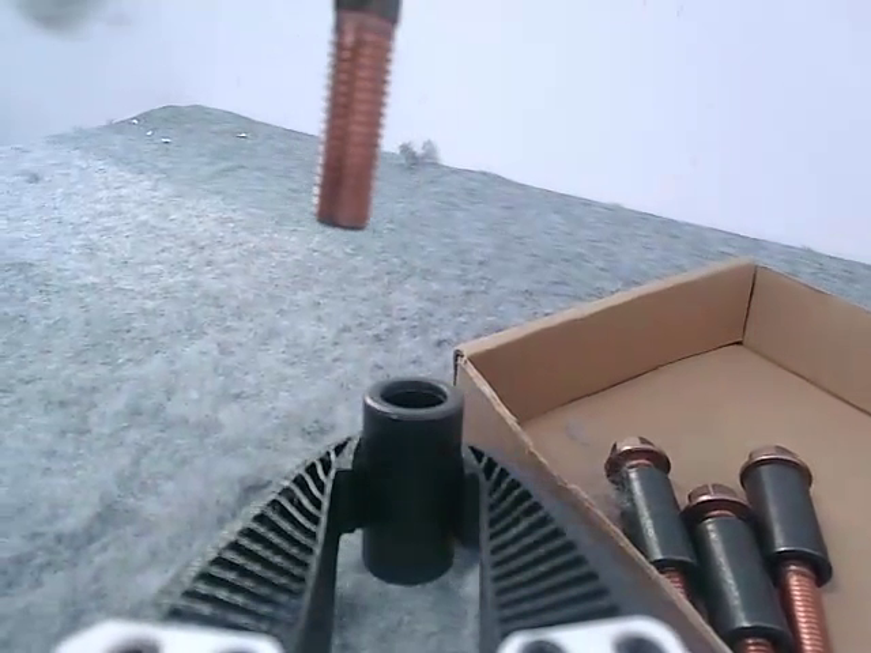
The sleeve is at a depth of 116 mm.
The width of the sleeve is 21 mm.
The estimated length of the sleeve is 41 mm.
